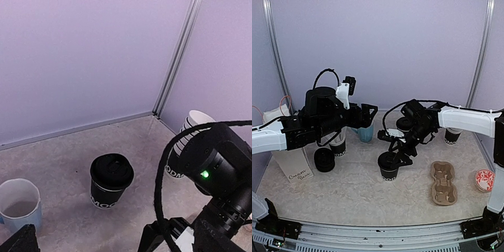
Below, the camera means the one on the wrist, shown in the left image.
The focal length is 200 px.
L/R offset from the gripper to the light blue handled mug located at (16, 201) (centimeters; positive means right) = -19
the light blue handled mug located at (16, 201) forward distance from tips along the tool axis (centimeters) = 19
